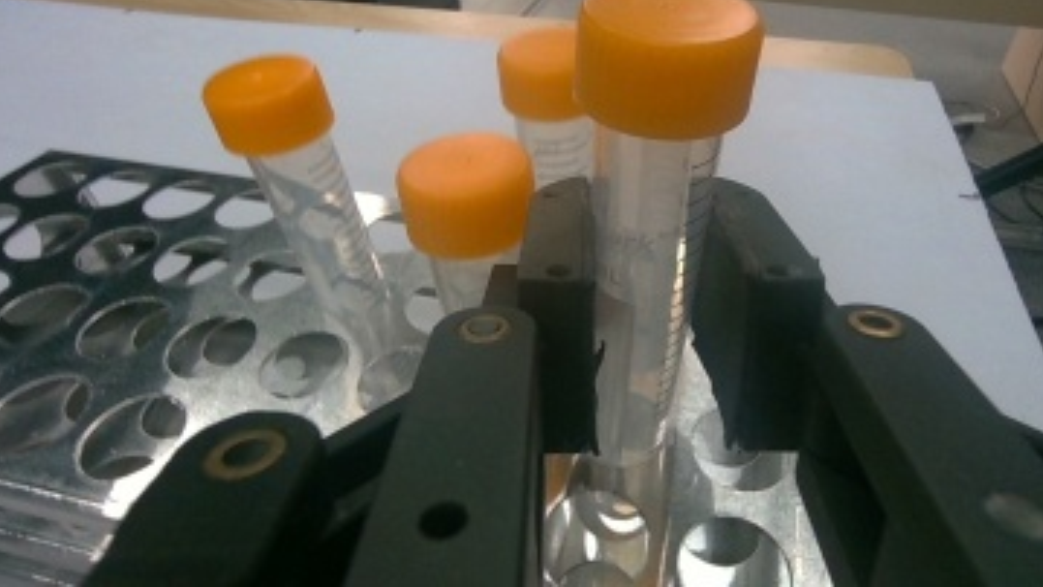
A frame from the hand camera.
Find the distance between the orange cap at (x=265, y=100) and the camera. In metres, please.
0.112
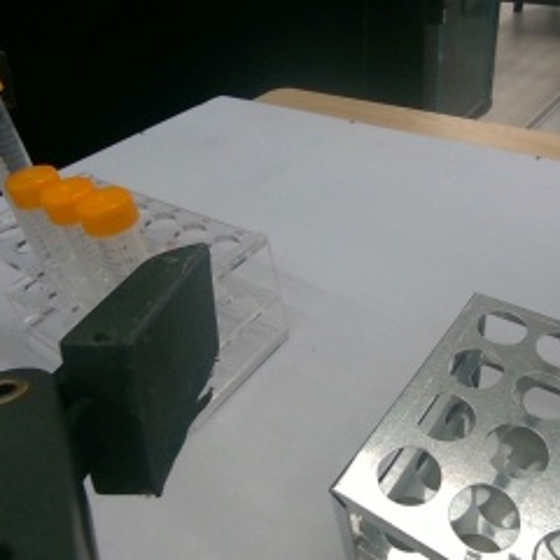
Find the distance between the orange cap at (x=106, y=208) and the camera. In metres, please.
0.187
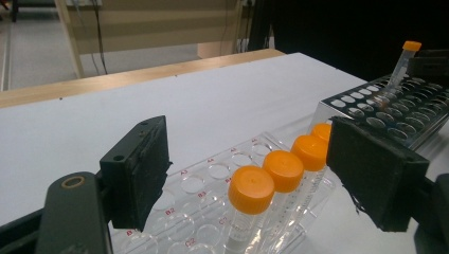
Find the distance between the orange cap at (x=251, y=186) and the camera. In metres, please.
0.104
